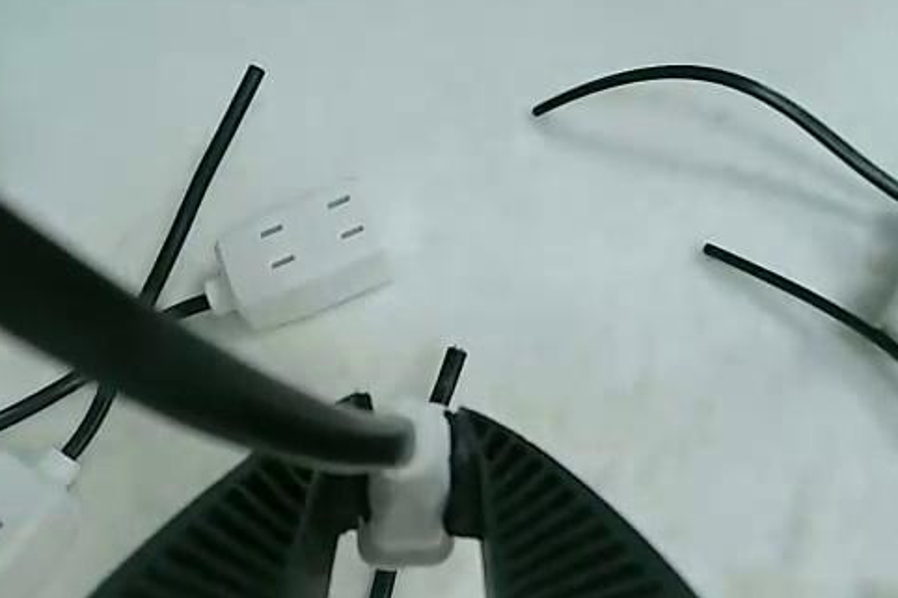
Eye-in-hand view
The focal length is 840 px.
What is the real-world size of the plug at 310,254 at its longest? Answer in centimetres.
Around 5.4 centimetres

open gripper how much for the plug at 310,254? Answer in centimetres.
Around 3.5 centimetres

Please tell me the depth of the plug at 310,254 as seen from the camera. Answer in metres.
Around 0.254 metres

